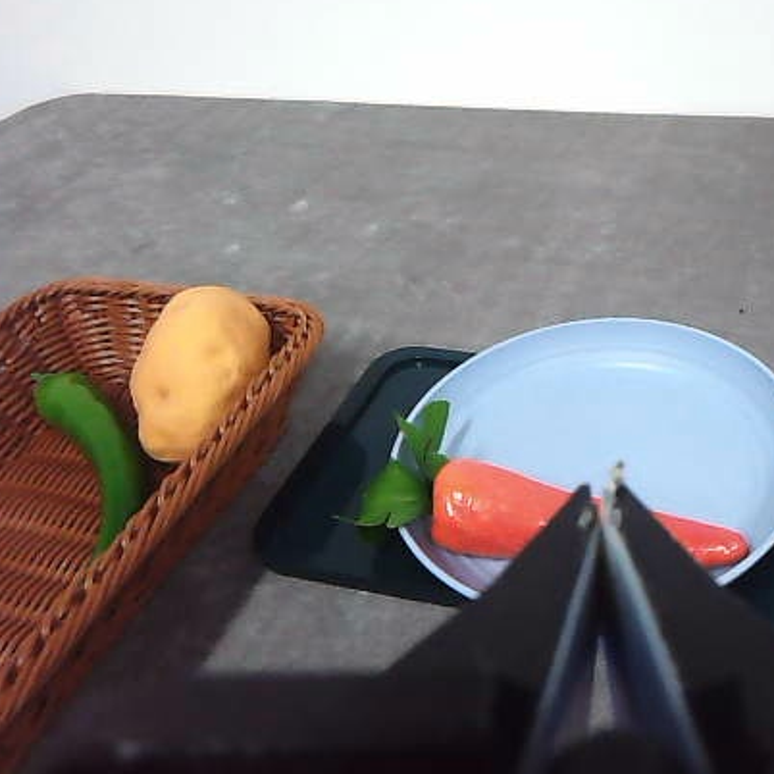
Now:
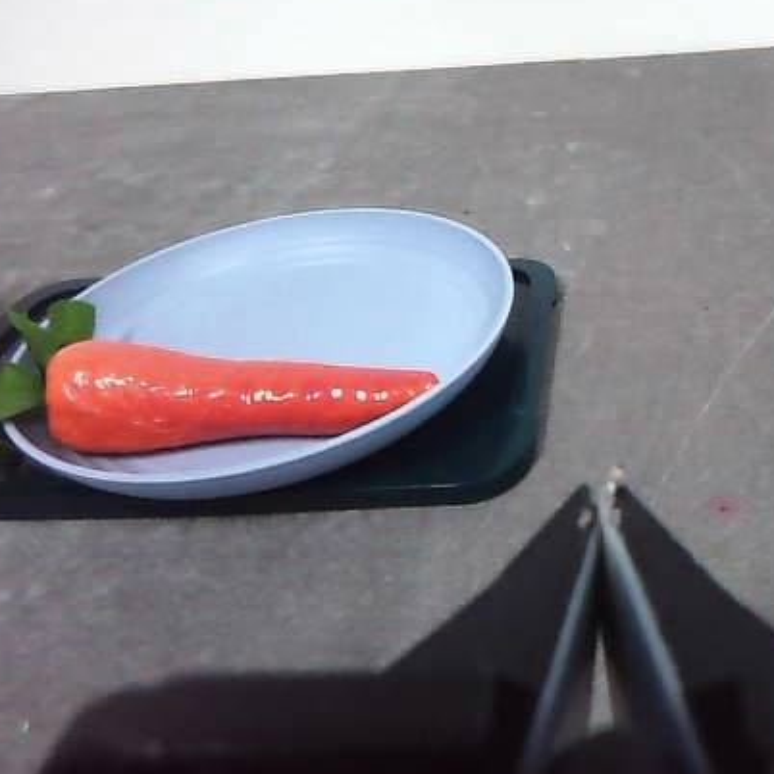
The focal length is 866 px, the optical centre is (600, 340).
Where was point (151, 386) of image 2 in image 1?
[513, 511]
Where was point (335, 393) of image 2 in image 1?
hidden
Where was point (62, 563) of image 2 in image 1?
hidden
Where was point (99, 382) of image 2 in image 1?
[474, 504]
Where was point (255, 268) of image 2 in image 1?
[567, 367]
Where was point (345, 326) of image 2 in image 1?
[646, 442]
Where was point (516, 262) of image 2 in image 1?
out of view
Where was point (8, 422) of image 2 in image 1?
[403, 529]
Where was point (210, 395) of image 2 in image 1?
hidden
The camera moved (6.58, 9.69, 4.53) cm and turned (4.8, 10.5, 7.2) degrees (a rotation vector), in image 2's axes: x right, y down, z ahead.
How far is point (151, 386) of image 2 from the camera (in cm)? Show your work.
Match in image 1: (513, 511)
Lens distortion: small
Corrected for the turn = (513, 511) rotated by (-4.8, -10.5, -7.2) degrees = (373, 616)
Shift in y = 616 − 386 = 230 px
Pixels from centre = 616 − 340 = 276 px
Depth = (focal length × move down − pixels from centre × move ahead) ÷ shift = (866 × 9.69 − 276 × 4.53) ÷ 230 = (8391.54 − 1250.28) ÷ 230 = 7141.26 ÷ 230 = 31.0 cm
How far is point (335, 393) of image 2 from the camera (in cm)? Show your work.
Match in image 1: hidden, so can't triangulate
Depth by eye ≈ 30.9 cm
